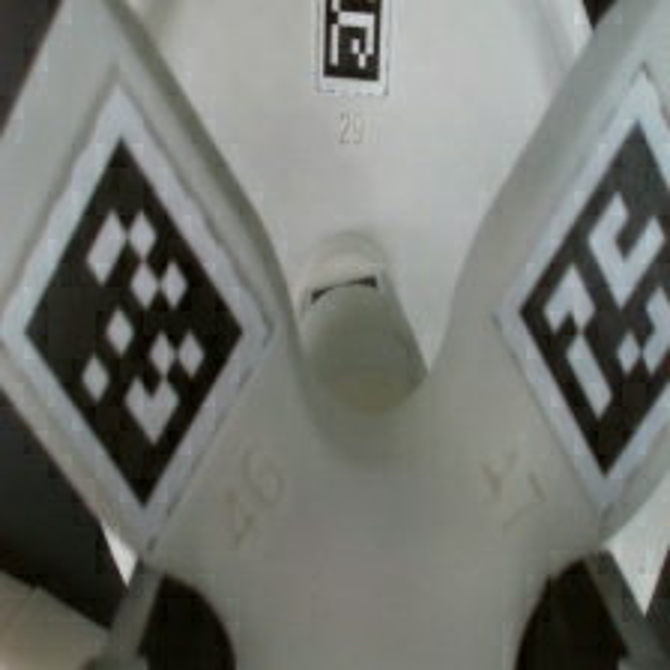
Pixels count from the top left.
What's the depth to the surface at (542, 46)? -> Roughly 16.8 cm.
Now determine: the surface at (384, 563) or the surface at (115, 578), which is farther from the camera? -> The surface at (115, 578).
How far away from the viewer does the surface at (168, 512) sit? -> Roughly 6.6 cm.
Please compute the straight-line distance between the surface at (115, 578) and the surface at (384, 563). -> Roughly 16.9 cm.
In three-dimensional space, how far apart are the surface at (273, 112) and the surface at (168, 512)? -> Roughly 12.2 cm.
